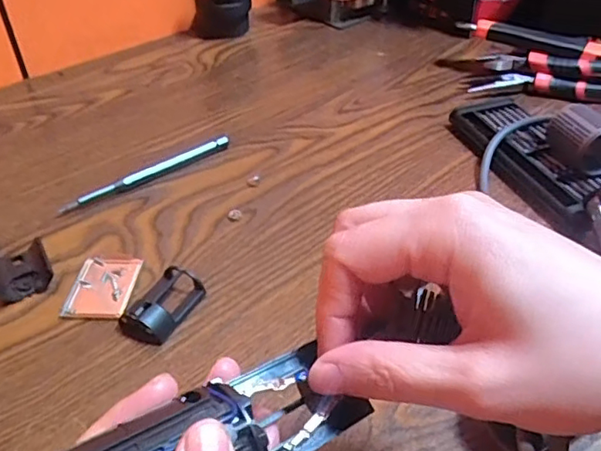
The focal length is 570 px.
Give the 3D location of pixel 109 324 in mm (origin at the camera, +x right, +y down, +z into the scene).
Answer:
(-108, 56, 330)

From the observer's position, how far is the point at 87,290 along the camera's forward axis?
1.147 ft

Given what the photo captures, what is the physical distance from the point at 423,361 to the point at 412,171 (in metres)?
0.29

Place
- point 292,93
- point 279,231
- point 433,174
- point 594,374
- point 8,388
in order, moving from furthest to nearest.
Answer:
point 292,93, point 433,174, point 279,231, point 8,388, point 594,374

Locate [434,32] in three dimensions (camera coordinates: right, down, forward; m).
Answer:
(0.147, -0.212, 0.623)

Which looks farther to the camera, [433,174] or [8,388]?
[433,174]

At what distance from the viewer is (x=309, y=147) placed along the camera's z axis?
0.47 metres

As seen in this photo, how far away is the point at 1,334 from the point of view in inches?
12.87

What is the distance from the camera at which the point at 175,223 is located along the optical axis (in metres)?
0.40

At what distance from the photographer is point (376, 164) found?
44.8 cm

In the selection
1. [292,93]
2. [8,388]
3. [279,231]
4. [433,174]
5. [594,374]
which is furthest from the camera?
[292,93]

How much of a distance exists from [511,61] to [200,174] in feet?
1.01

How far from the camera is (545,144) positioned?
437mm

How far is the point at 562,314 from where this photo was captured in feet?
0.50

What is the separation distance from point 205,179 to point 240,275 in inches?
4.02

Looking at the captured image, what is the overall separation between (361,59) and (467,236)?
1.510 ft

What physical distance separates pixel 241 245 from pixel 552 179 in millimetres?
229

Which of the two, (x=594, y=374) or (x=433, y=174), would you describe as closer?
(x=594, y=374)

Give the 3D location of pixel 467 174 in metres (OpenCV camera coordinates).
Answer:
(0.129, -0.039, 0.437)

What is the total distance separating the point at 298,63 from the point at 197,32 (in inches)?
5.15

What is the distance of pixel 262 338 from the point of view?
324 mm

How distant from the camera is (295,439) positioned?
0.572 feet

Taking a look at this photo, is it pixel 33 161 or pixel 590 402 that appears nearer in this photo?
pixel 590 402
